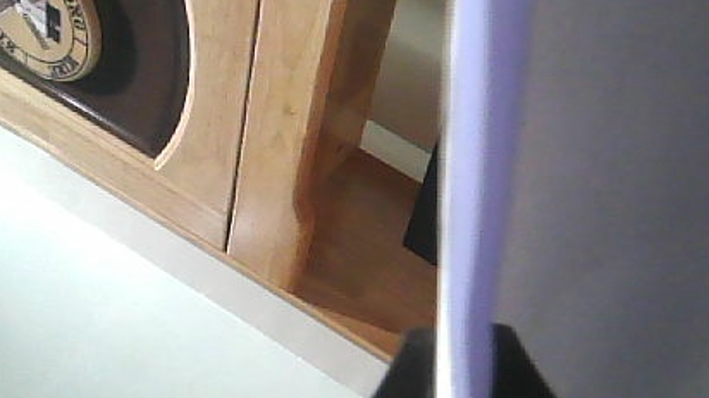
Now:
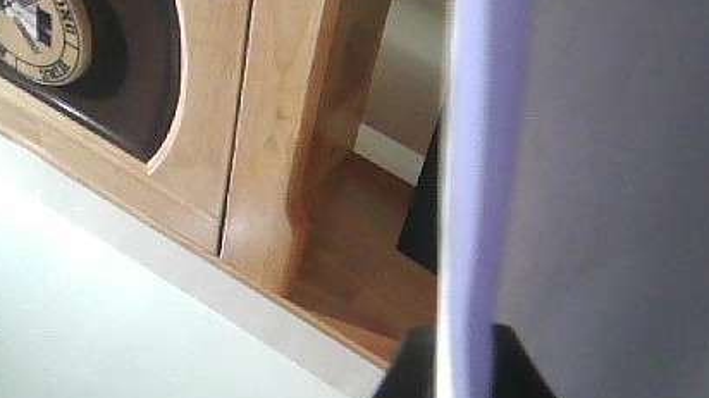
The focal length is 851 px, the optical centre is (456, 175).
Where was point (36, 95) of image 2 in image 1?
[45, 91]
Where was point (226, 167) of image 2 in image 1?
[233, 164]
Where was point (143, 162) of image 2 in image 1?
[151, 158]
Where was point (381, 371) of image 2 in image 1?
[385, 368]
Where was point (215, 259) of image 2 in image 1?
[222, 254]
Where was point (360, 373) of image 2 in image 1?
[366, 368]
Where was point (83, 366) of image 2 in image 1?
[89, 361]
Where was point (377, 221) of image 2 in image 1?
[383, 218]
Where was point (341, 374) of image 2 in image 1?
[347, 370]
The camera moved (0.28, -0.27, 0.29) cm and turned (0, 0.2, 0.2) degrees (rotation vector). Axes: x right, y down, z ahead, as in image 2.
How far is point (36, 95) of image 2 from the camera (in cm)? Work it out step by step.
Match in image 1: (45, 91)
Lens distortion: small
Without the rotation = (45, 91) rotated by (0, -0.2, -0.2) degrees = (41, 92)
Disparity in x = 41 − 36 = 5 px, too small to triangulate
Estimated depth ≈ 82.9 cm
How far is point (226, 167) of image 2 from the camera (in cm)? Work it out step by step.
Match in image 1: (233, 164)
Lens distortion: small
Without the rotation = (233, 164) rotated by (0, -0.2, -0.2) degrees = (230, 165)
Disparity in x = 230 − 226 = 4 px, too small to triangulate
Estimated depth ≈ 76.5 cm
